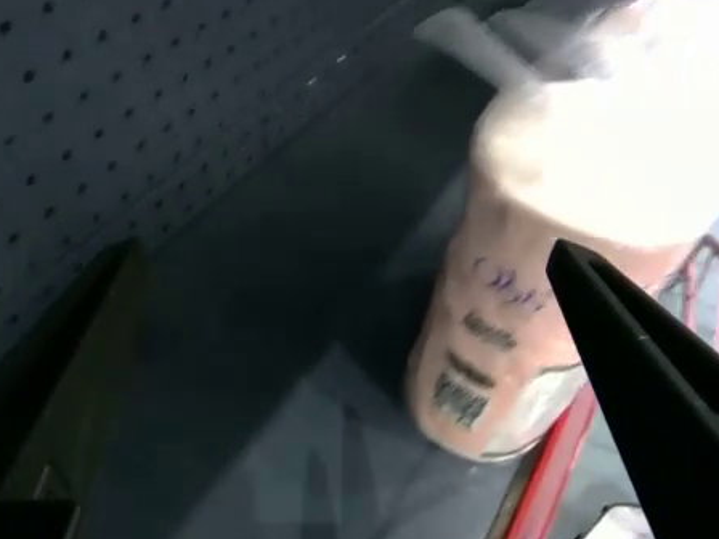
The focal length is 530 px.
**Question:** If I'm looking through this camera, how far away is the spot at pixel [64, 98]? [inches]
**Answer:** ~11.7 inches.

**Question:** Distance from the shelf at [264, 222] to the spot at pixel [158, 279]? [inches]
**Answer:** ~3.8 inches.

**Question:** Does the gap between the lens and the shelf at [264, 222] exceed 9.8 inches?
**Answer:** Yes.

